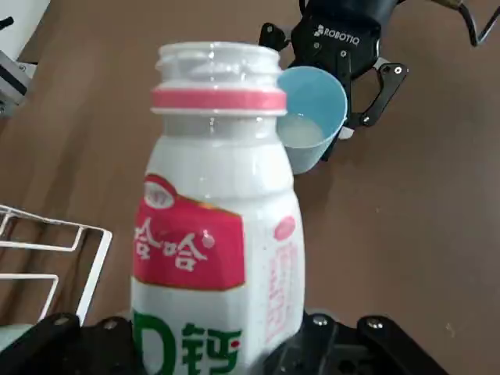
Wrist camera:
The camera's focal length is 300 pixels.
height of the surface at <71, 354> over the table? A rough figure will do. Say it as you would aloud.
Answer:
Nineteen centimetres
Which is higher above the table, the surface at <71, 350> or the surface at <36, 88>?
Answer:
The surface at <71, 350>
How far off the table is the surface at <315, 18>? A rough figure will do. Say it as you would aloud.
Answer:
Eight centimetres
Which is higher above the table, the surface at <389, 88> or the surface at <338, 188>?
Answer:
The surface at <389, 88>
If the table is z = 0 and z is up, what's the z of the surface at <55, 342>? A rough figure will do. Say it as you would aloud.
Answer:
Nineteen centimetres
